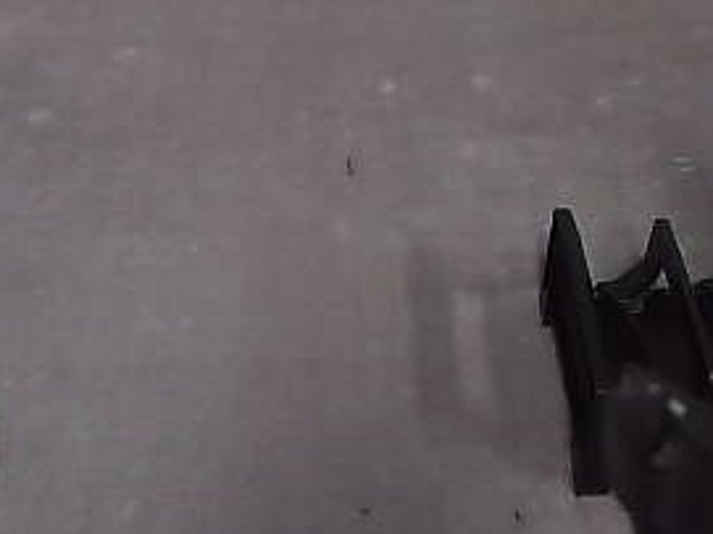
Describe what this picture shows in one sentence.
A black robotic gripper reaches in from the right over a plain, greyish surface with a few small dark specks and faint pale spots.

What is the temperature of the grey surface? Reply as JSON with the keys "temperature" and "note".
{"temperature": null, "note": "The photo can't show how warm or cold the surface is."}

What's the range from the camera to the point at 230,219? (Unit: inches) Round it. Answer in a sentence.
The point at 230,219 appears at a camera distance of 28 in.

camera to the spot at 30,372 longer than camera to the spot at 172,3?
no

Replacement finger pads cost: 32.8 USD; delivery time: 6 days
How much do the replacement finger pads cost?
32.8 USD

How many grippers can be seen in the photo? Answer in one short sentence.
There is one gripper.

